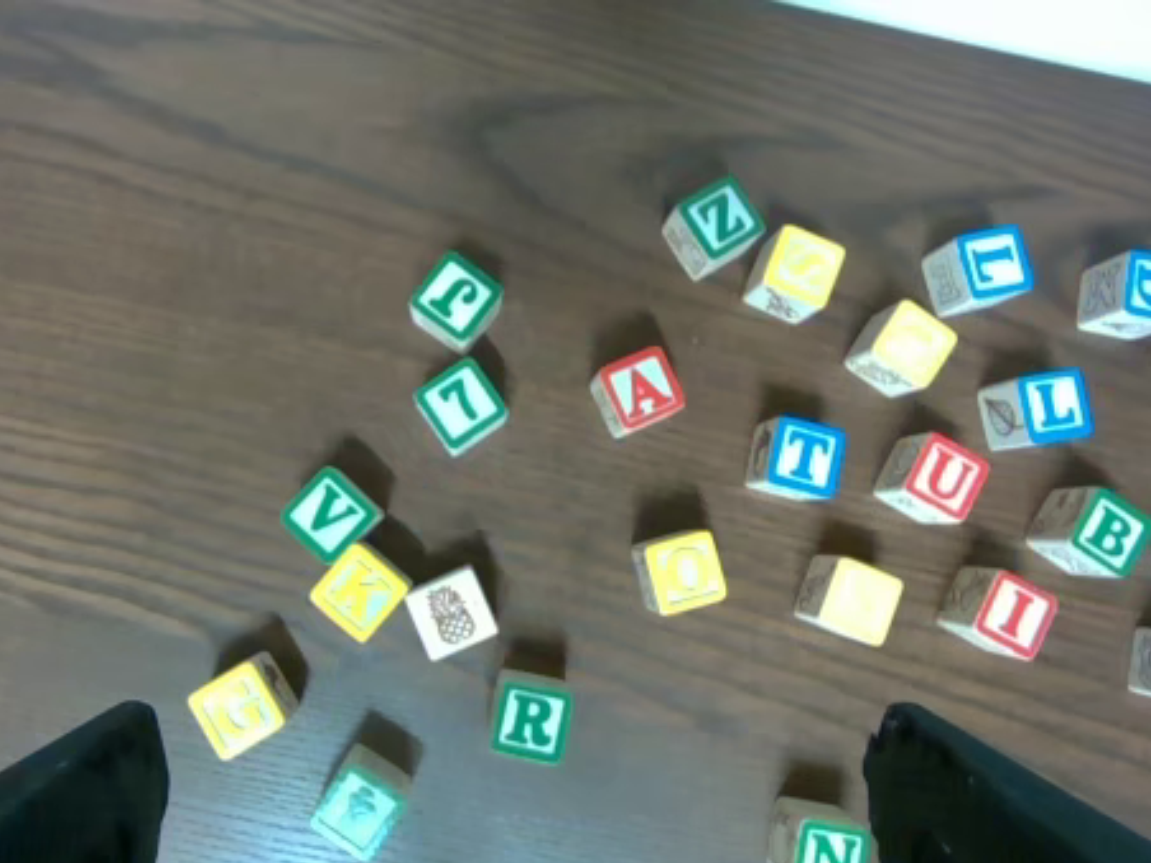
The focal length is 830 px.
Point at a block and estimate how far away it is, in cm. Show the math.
Position in the image: (1091, 533)
Edges: (1066, 572), (1115, 494)
Span in the image = √((1115 - 1066)² + (572 - 494)²) = 92 px
True span ≈ 4.0 cm
Distance = focal length × true span / span in the image = 830 × 4.0 / 92 = 36.1 cm
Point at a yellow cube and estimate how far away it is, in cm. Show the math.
Position in the image: (360, 589)
Edges: (334, 622), (385, 562)
Span in the image = √((385 - 334)² + (622 - 562)²) = 79 px
True span ≈ 3.2 cm
Distance = focal length × true span / span in the image = 830 × 3.2 / 79 = 33.6 cm
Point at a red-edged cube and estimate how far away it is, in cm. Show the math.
Position in the image: (637, 390)
Edges: (598, 408), (673, 375)
Span in the image = √((673 - 598)² + (408 - 375)²) = 82 px
True span ≈ 3.5 cm
Distance = focal length × true span / span in the image = 830 × 3.5 / 82 = 35.4 cm
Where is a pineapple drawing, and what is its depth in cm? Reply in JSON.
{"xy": [457, 624], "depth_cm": 34.2}
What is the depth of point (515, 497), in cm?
37.8
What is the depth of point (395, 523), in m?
0.375
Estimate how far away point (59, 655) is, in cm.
36.2
